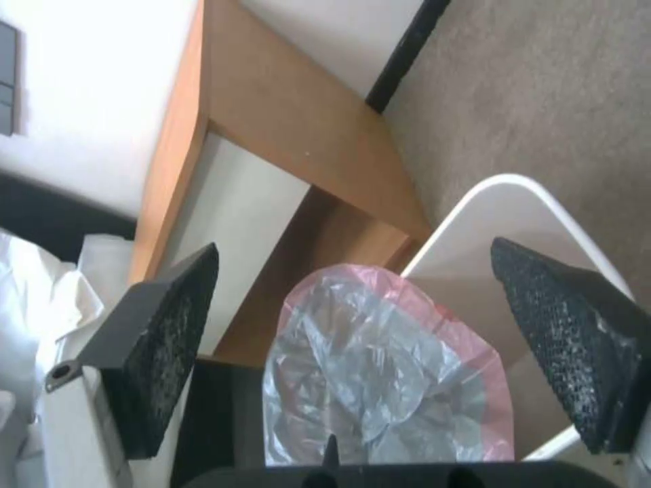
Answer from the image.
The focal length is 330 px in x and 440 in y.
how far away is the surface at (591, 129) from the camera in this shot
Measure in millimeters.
I'd say 442mm.
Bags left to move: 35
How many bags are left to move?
35 bags
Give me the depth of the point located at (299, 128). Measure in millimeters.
Estimated at 491mm.
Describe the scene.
A gripper with two dark, textured pads is above a white bin and a translucent plastic bag with a pinkish-red edge. Behind them is a piece of wooden furniture with a pale front panel, next to a white wall with a dark baseboard. Grey-beige carpet is at the upper right, and white plastic-like material is at the left.
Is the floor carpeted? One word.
Yes
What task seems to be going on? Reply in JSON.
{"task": "handling a plastic bag at a white bin, possibly putting it in or taking it out"}
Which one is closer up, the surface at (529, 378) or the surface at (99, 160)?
The surface at (529, 378) sits closer.
